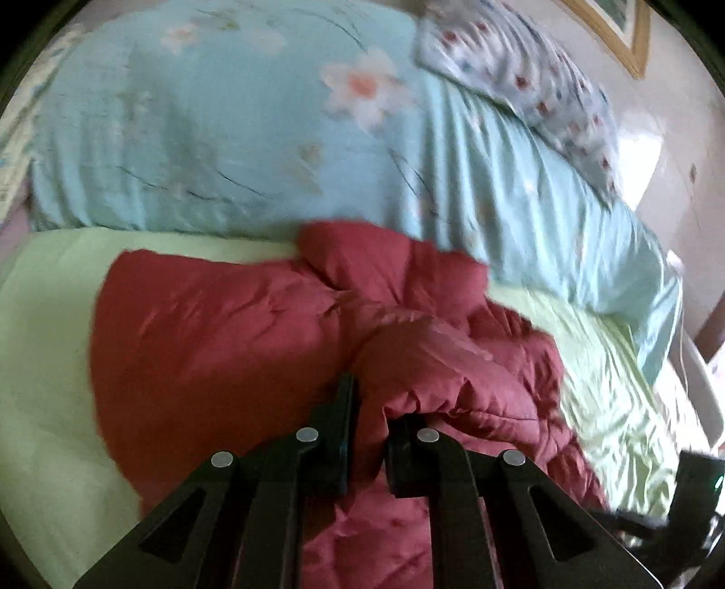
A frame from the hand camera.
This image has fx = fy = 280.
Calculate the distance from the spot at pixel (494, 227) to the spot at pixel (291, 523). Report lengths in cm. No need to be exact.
43
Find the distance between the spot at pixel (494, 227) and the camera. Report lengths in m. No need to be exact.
0.38
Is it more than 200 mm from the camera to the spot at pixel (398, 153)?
Yes
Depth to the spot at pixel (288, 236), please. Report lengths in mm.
341
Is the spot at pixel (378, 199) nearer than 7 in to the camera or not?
No
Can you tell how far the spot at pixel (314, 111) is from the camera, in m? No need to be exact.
0.24
